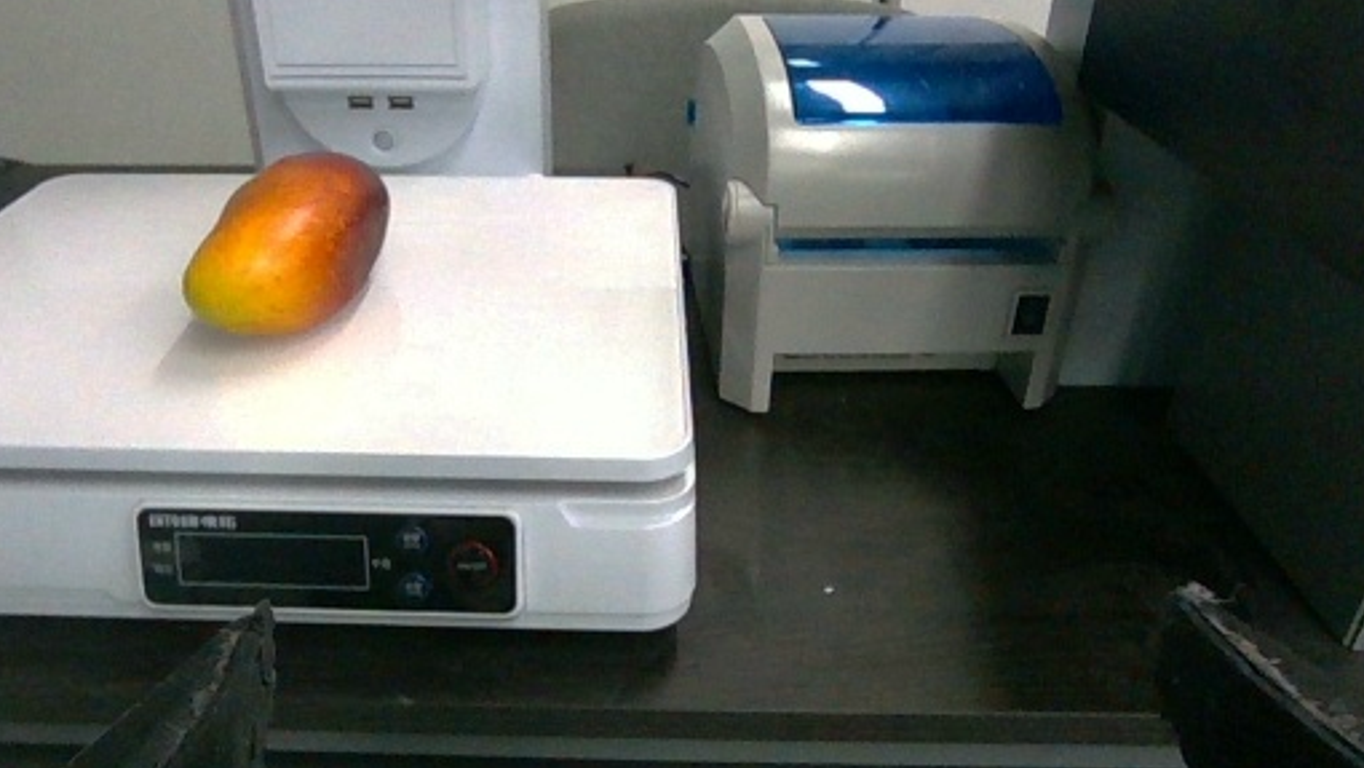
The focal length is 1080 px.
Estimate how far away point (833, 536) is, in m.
0.468
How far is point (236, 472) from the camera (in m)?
0.364
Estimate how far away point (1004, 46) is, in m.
0.520
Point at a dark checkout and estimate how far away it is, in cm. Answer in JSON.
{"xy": [932, 539], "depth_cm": 46.6}
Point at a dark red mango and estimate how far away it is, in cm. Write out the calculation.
Location: (290, 244)
Edge pixels: (226, 204), (359, 293)
Span in the image = sqrt((359 - 226)^2 + (293 - 204)^2) = 160 px
True span ≈ 6.1 cm
Depth = focal length * true span / span in the image = 1080 * 6.1 / 160 = 41.2 cm
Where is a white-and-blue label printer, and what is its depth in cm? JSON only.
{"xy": [891, 188], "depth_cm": 49.3}
